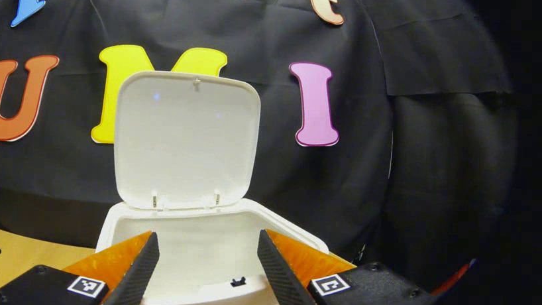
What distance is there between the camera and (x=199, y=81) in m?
0.24

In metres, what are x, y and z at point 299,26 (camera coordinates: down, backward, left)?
(-0.464, -0.586, -0.125)

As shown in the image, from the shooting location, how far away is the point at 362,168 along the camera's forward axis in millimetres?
692

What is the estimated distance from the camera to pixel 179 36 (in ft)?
1.41

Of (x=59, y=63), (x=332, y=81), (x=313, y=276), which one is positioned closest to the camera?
(x=313, y=276)

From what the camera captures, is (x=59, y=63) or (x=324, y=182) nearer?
(x=59, y=63)

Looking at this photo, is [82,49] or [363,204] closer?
[82,49]

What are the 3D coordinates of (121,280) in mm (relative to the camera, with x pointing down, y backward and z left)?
(71, -63, 63)

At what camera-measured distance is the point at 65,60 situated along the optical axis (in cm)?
29.2

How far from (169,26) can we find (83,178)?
1.618ft

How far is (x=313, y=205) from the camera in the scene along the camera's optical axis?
0.67 metres

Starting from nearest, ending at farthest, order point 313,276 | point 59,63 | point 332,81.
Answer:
point 313,276 < point 59,63 < point 332,81

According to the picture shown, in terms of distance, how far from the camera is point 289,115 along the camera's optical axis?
61.0 cm

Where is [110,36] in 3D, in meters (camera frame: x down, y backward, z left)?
(-0.347, -0.347, 0.382)

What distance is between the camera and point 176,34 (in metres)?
0.42

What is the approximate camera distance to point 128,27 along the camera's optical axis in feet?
1.19

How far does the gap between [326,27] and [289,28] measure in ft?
0.63

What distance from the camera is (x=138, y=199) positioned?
0.766 feet

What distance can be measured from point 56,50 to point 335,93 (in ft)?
2.84

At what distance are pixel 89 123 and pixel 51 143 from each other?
0.12 meters

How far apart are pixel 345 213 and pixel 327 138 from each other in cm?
29.8

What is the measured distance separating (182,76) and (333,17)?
2.483 ft
